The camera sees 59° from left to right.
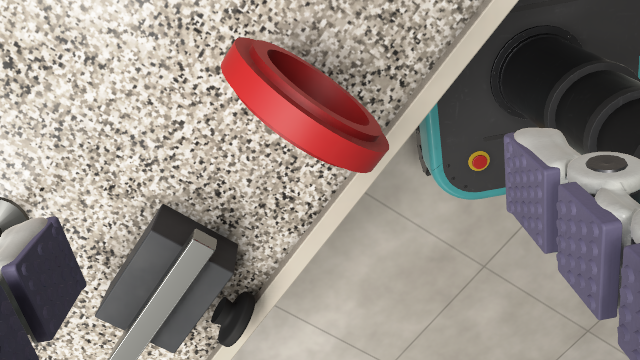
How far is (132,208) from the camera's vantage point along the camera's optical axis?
570mm

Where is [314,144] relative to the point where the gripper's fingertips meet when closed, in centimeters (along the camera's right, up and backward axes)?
(0.5, 3.2, -22.7)

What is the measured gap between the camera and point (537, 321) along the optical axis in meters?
1.751

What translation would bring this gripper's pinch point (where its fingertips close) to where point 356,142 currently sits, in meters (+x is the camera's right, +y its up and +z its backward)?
(0.034, 0.034, -0.241)

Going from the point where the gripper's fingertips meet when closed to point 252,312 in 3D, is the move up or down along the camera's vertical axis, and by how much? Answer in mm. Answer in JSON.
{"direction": "down", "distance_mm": 127}

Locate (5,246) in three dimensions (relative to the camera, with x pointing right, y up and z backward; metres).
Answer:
(-0.075, -0.016, -0.133)

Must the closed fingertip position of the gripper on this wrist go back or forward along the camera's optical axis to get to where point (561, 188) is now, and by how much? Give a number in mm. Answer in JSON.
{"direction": "back", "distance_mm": 35}

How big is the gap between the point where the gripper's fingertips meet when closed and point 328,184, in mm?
420

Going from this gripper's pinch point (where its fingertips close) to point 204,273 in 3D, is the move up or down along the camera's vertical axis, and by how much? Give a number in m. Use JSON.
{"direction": "down", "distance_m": 0.082}

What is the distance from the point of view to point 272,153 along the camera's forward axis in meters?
0.552

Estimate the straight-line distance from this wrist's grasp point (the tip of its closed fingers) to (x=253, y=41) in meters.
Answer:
0.326

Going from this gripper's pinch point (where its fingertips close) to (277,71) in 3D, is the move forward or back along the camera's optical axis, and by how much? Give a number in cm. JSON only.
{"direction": "forward", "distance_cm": 24.0}

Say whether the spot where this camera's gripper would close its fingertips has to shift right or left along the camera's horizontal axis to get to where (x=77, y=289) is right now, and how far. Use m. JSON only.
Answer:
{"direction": "left", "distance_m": 0.056}

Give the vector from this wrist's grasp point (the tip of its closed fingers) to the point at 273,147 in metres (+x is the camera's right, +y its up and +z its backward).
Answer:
(-0.037, 0.040, -0.400)

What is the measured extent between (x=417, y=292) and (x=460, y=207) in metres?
0.302

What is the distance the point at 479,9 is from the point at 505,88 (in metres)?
0.678

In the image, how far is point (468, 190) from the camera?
1271mm

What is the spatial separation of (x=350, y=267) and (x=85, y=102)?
47.12 inches

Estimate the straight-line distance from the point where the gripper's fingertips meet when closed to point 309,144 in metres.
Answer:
0.229

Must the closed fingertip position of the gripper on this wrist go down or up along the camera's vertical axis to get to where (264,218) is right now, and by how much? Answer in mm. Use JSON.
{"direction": "down", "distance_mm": 32}
